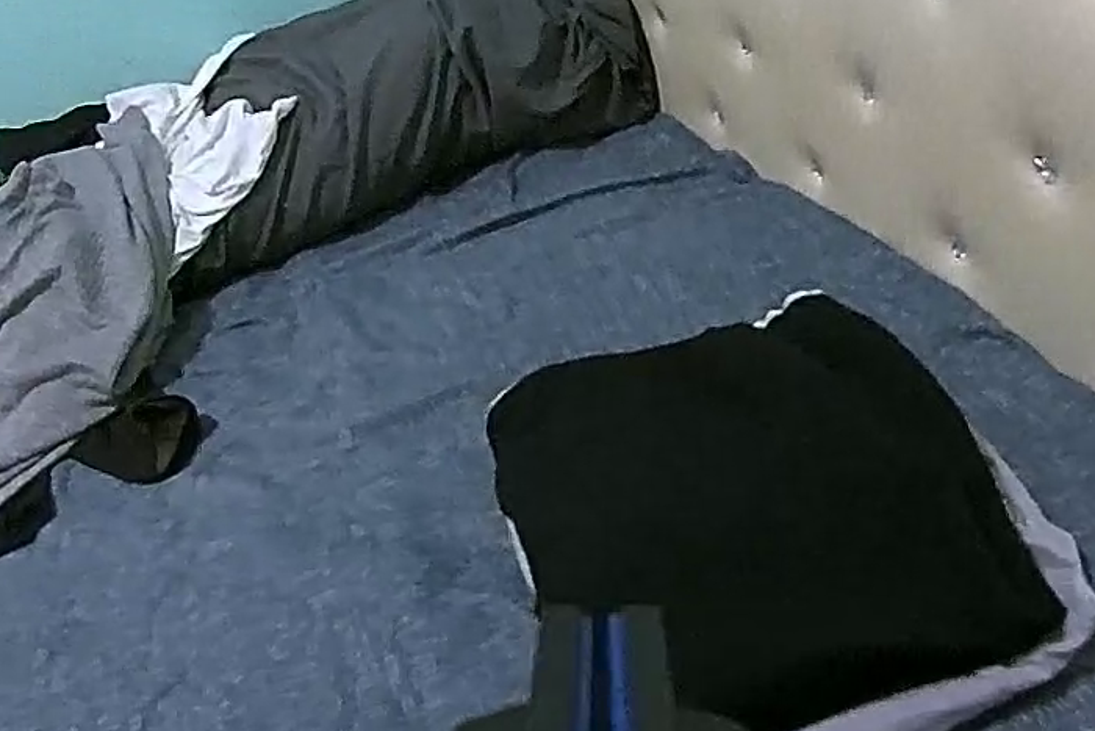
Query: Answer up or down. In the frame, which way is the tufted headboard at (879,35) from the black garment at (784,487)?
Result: up
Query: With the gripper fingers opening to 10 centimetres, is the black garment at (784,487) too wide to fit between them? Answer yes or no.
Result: yes
